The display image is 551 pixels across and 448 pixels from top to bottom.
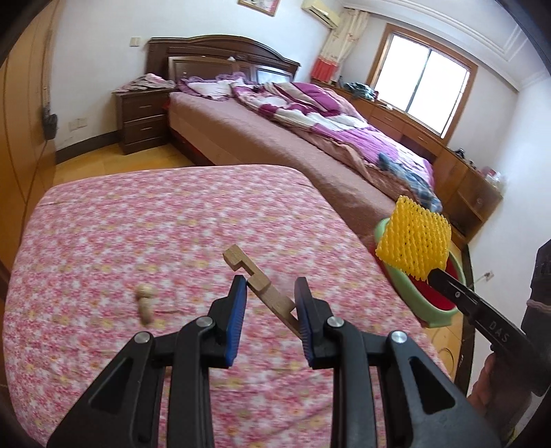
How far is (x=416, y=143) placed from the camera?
2242 mm

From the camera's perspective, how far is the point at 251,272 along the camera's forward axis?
123 mm

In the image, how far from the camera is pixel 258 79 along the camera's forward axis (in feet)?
6.845

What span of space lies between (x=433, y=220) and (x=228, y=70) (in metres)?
2.291

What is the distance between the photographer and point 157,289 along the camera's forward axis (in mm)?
195

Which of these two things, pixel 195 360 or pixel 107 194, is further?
pixel 107 194

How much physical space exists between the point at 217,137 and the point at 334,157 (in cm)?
65.8

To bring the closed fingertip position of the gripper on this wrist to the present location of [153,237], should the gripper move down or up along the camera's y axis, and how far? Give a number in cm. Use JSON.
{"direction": "up", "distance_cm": 2.2}

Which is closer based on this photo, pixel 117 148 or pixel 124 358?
pixel 124 358

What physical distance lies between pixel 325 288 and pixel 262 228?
0.124m

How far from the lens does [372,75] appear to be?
8.162 ft

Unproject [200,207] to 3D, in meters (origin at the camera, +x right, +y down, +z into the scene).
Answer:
(-0.108, -0.031, 0.302)

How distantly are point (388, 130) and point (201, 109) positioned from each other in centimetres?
253.1

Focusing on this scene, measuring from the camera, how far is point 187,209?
11.51 inches

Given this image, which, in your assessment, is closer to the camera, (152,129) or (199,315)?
(199,315)

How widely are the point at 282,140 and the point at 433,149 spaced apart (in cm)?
249.6

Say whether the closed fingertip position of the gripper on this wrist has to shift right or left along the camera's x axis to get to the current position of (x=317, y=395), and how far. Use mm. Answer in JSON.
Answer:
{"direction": "right", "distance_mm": 43}

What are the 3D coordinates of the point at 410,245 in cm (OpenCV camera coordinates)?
(13.3, 1.7, 17.3)

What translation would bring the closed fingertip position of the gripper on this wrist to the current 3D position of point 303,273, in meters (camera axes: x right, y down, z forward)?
(0.039, 0.023, 0.132)

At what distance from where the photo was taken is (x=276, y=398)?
0.146 metres

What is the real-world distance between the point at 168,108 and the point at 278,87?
937 mm

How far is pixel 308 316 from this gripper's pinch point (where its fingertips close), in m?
0.052

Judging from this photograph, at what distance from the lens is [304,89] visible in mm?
1455

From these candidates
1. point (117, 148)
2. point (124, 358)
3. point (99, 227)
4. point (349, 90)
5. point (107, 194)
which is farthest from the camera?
point (349, 90)

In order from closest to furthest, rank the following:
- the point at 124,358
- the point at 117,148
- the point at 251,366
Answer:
1. the point at 124,358
2. the point at 251,366
3. the point at 117,148

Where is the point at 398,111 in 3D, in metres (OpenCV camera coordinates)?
(1.931, -1.785, 2.465)

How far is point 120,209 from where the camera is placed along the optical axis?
10.02 inches
